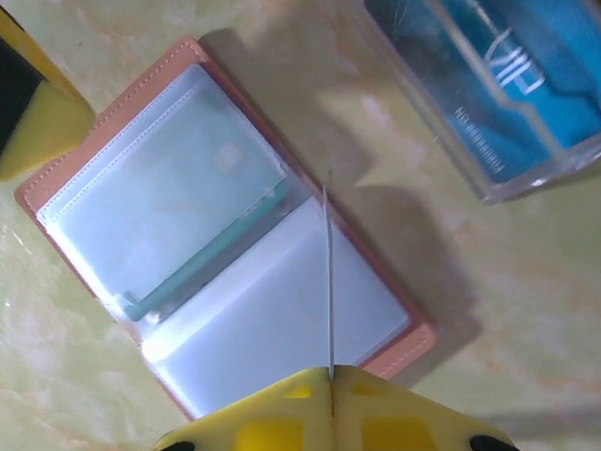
The range from the camera to the spot at x=376, y=231 is 181 millimetres.
The range from the camera to the teal credit card located at x=327, y=271 is 174 millimetres.
The range from the camera to the spot at x=534, y=357 is 174 millimetres.
The range from the camera to the spot at x=95, y=189 is 189 millimetres.
The range from the camera to the spot at x=30, y=245 is 208 millimetres.
The range from the camera to the spot at x=130, y=320 is 191 millimetres.
The estimated depth of the spot at x=535, y=69 from the camera is 136 millimetres.
